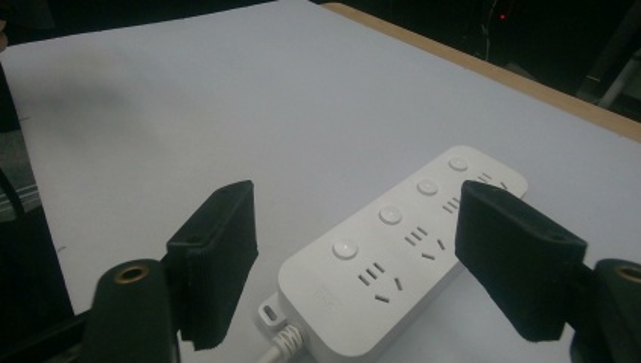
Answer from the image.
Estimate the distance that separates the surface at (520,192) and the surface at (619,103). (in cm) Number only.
167.1
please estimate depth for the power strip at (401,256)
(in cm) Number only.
19.9
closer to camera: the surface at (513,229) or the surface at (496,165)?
surface at (513,229)
